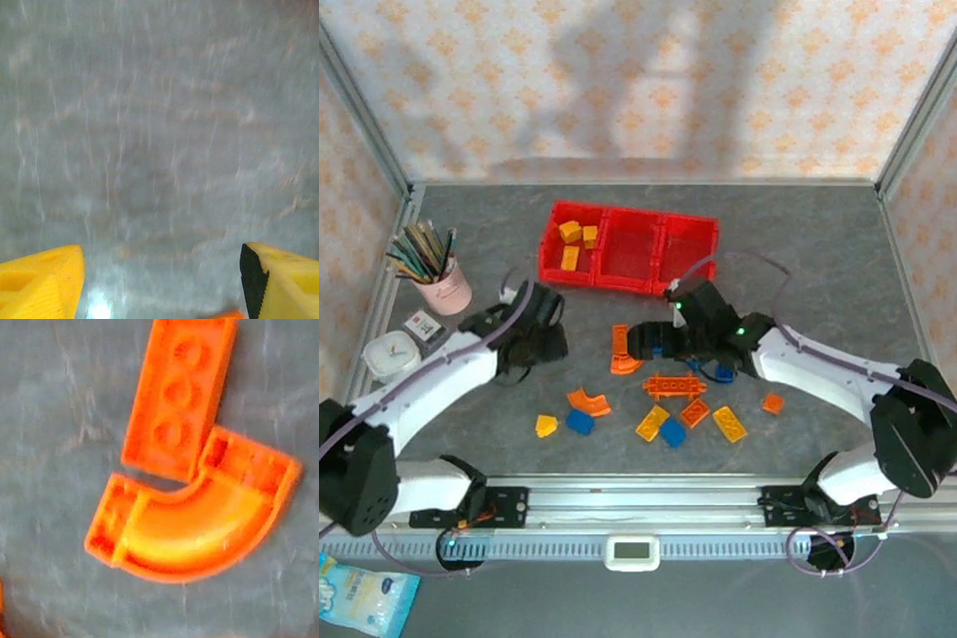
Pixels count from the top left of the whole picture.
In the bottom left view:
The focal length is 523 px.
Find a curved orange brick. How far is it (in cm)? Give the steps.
Position in the image: (194, 513)
Edge pixels: (112, 474), (264, 537)
Size in the image = √((264 − 112)² + (537 − 474)²) = 165 px
Real size ≈ 6.3 cm
Depth = focal length × real size / size in the image = 523 × 6.3 / 165 = 20.0 cm
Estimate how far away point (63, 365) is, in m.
0.244
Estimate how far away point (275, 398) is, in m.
0.194
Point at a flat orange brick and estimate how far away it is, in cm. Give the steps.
Position in the image: (180, 393)
Edge pixels: (139, 379), (220, 398)
Size in the image = √((220 − 139)² + (398 − 379)²) = 83 px
Real size ≈ 3.4 cm
Depth = focal length × real size / size in the image = 523 × 3.4 / 83 = 21.4 cm
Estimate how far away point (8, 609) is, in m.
0.250
